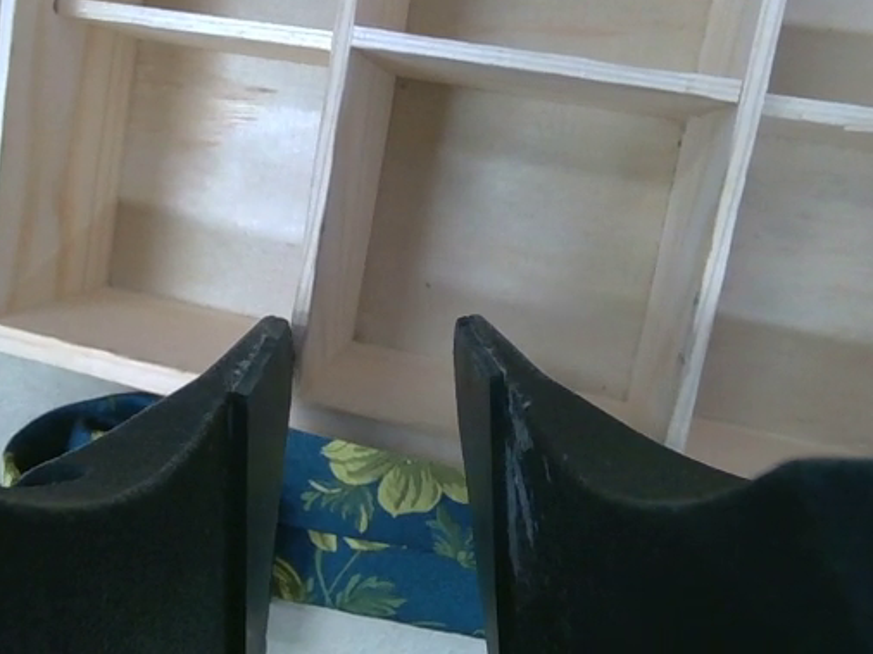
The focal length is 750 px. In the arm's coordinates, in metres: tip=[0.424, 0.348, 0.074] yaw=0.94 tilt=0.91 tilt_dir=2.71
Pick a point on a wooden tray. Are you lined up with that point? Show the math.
Wooden tray: pixel (164, 83)
Spot straight below the gripper: (412, 311)
Gap right in the picture: about -0.065 m
Gap up in the picture: about 0.059 m
Picture right, in the arm's axes = (cos(yaw), sin(yaw)) = (cos(0.94), sin(0.94)) = (0.590, 0.808)
Picture up, in the arm's axes = (-sin(yaw), cos(yaw)) = (-0.808, 0.590)
Move = gap right * picture right + gap up * picture up = -0.065 * (0.590, 0.808) + 0.059 * (-0.808, 0.590) = (-0.086, -0.018) m
Target = tip + move = (0.424, 0.348) + (-0.086, -0.018) = (0.338, 0.330) m
Distance to move = sqrt((-0.086)^2 + (-0.018)^2) = 0.088 m
Lined up (within 0.02 m)? 0.088 >= 0.02, so no
